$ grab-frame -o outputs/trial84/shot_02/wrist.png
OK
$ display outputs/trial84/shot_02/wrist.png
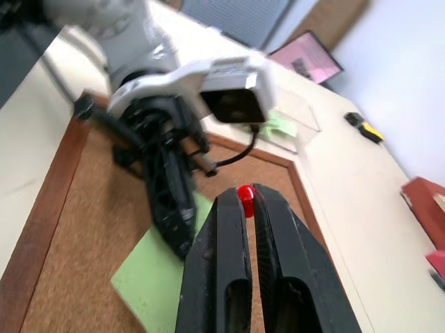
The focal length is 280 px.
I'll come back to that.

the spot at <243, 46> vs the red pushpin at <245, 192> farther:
spot at <243, 46>
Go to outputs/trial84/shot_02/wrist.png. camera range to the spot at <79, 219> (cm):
19.6
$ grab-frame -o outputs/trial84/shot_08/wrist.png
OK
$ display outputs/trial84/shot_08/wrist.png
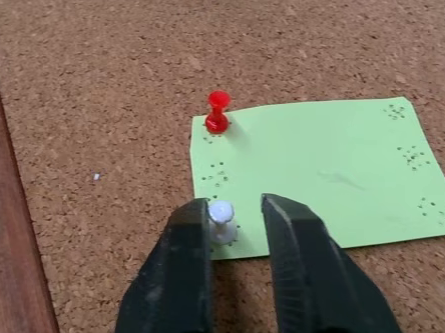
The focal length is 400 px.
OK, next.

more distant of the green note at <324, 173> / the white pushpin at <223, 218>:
green note
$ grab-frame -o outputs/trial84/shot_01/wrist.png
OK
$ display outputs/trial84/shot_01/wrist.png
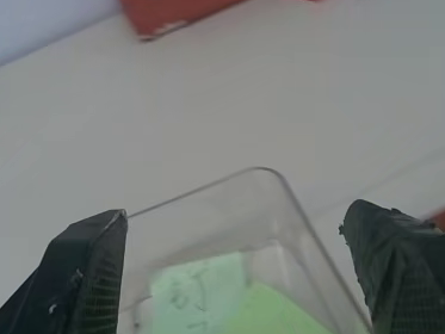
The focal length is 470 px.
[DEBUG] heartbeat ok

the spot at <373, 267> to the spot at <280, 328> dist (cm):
13.3
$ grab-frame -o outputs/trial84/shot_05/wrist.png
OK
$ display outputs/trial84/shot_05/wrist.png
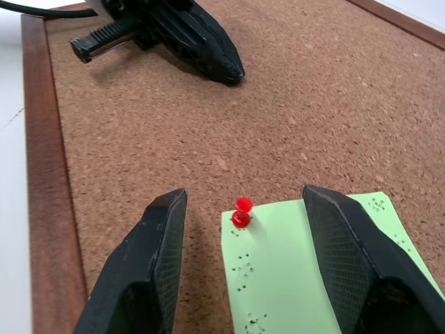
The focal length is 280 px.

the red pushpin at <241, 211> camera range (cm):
10.3
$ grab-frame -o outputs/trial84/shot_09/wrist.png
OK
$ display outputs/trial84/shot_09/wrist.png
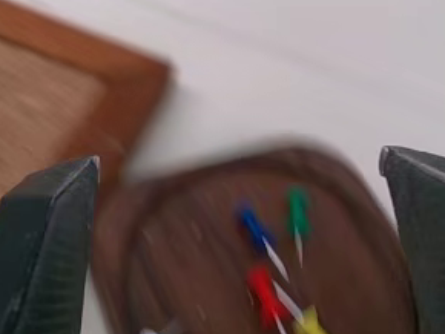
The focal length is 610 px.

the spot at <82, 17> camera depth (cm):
23.8
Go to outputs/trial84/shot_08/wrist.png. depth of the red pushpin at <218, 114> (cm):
12.4
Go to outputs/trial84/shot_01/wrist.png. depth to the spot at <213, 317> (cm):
22.8
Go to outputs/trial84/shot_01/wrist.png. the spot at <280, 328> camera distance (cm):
21.0
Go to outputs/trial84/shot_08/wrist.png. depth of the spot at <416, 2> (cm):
17.0
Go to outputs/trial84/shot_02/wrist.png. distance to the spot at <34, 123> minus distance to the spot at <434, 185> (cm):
-32.5
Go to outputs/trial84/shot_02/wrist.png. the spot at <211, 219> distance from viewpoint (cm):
7.9
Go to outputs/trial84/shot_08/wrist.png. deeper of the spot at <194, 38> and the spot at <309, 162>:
spot at <194, 38>
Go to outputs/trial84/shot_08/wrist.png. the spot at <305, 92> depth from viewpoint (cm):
14.1
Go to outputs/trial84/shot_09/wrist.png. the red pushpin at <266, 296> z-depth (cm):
17.1
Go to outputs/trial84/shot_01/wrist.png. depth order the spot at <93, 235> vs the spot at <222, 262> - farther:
spot at <222, 262>
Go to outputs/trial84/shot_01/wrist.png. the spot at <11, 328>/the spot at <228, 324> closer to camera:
spot at <11, 328>
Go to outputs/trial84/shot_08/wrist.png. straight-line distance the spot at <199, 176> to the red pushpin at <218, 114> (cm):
2.1
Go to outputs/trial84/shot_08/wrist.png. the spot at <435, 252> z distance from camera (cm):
11.0
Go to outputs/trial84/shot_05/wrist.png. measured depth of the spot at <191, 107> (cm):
16.0
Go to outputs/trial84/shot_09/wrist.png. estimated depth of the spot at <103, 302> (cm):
16.3
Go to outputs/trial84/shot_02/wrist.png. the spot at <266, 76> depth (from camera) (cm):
16.8
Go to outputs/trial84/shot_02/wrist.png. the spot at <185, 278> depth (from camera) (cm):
6.2
